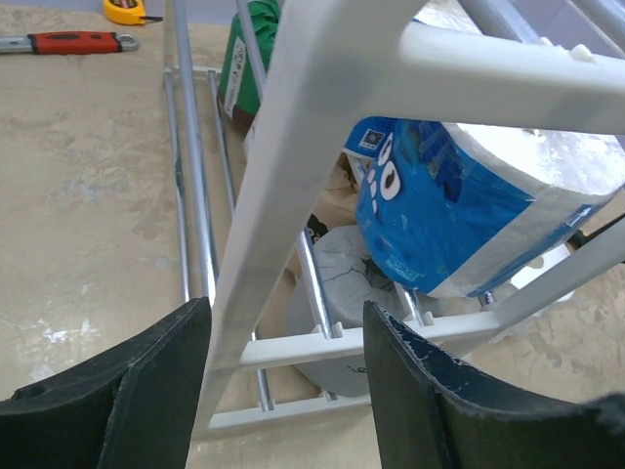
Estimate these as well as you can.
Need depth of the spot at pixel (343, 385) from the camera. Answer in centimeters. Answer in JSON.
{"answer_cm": 37.1}

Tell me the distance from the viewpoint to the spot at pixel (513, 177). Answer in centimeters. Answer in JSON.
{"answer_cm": 17.7}

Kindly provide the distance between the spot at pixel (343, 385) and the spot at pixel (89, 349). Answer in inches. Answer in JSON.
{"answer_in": 8.8}

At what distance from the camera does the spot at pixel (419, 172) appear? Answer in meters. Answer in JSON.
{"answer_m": 0.208}

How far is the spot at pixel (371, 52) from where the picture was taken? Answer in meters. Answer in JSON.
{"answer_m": 0.072}

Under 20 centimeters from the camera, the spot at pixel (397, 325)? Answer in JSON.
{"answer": true}

